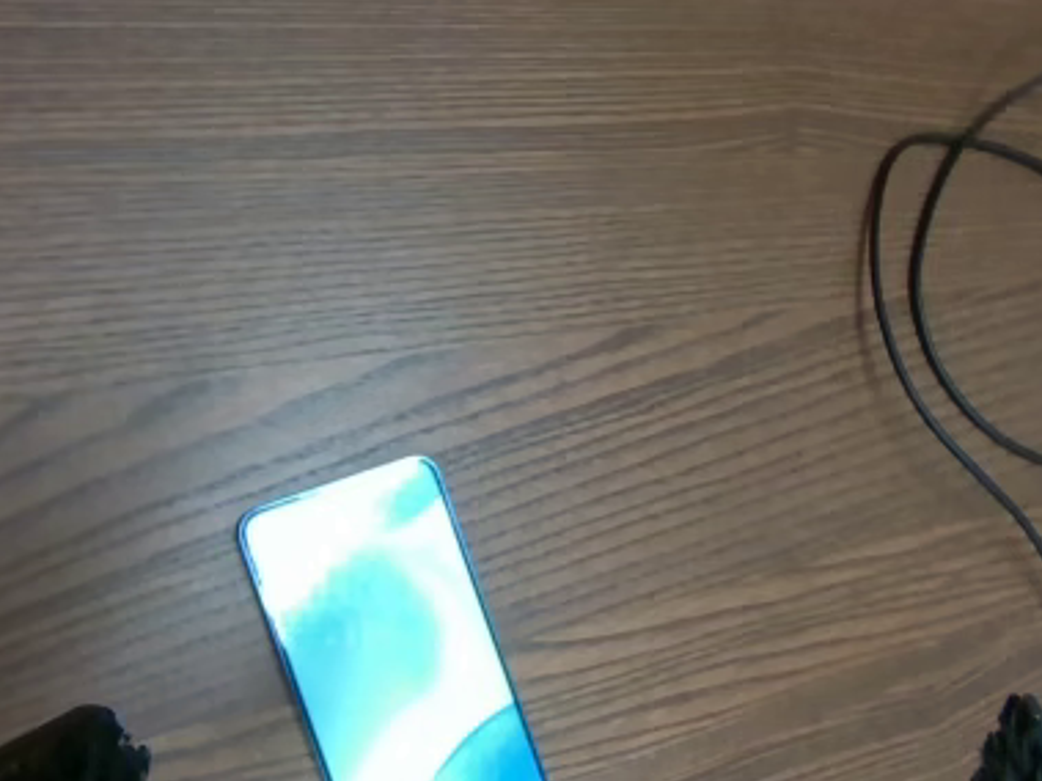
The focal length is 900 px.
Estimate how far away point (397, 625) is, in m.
0.33
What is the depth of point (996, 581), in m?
0.46
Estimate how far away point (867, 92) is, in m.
0.47
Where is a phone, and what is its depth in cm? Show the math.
Pixel: (356, 551)
Opposite edges: (308, 725), (503, 658)
Size in the image = √((503 - 308)² + (725 - 658)²) = 206 px
True size ≈ 7.3 cm
Distance from the camera = focal length × true size / size in the image = 900 × 7.3 / 206 = 31.9 cm
